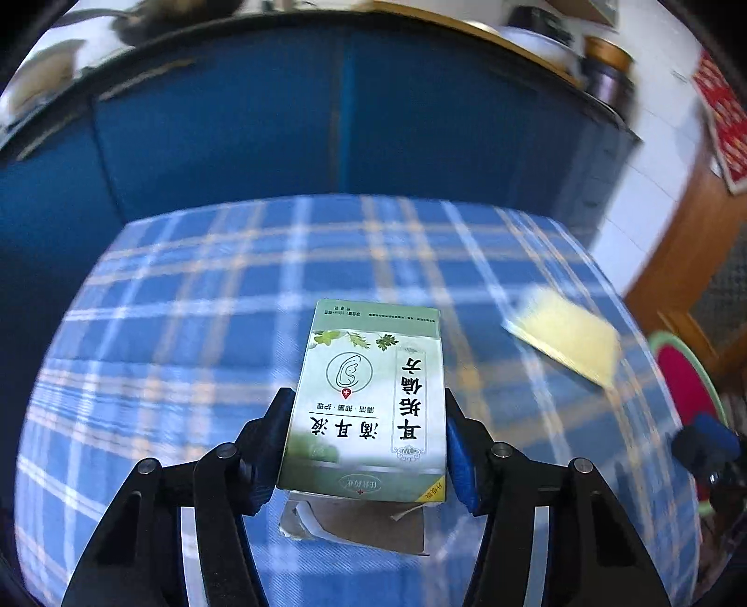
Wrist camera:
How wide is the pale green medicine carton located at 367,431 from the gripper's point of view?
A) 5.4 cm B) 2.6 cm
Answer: A
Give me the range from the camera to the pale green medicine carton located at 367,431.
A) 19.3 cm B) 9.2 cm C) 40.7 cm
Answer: B
